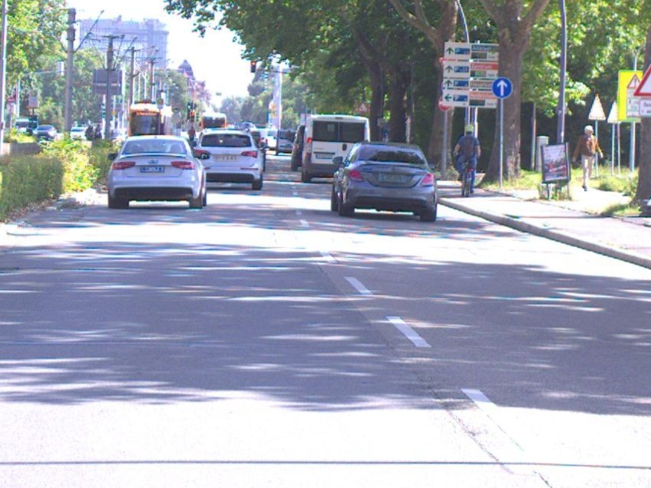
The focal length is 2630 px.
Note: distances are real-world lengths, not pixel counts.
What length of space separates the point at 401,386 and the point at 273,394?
1137 mm

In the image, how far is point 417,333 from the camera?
20634mm

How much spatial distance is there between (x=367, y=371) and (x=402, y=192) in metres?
30.6

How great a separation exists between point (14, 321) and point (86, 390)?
18.3ft

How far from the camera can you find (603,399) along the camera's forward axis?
53.0 feet

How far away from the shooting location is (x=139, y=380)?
16.2 m

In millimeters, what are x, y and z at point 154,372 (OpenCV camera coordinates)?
(-1090, 817, 16815)

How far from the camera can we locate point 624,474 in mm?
12482

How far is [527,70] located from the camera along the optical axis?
7668 centimetres

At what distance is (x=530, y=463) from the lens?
494 inches

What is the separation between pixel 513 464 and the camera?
1269 cm

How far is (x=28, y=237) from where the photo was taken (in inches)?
1427

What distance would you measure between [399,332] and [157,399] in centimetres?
578

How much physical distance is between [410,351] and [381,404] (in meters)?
3.86

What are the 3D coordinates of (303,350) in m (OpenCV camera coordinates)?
(-0.16, 0.76, 18.93)

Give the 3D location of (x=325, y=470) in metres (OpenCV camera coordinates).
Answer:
(0.00, 1.03, 12.06)

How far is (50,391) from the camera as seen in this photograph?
15547 millimetres
